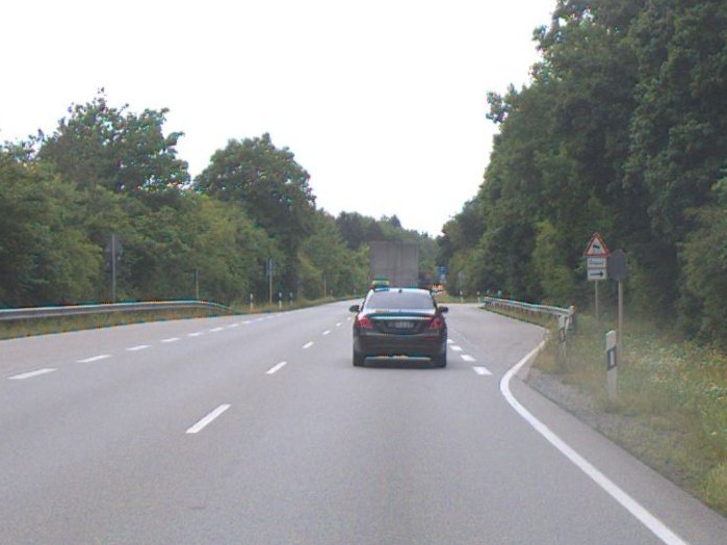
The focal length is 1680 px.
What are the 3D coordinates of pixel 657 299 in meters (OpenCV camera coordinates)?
(9.93, 0.84, 56.43)

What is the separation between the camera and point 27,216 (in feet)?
201

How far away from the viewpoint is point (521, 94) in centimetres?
7771

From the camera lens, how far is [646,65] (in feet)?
160

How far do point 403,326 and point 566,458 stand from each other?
15653 mm

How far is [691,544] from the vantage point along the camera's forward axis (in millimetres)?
10064

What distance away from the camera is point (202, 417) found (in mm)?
19274

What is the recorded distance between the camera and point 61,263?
6325 centimetres

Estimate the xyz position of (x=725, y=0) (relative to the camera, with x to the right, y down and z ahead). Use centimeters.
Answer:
(970, -696, 4480)

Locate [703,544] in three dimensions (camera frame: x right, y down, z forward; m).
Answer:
(2.05, 1.56, 10.04)

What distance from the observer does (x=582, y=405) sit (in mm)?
22565

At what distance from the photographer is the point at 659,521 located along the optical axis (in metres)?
11.0

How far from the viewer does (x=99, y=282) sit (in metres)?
75.3
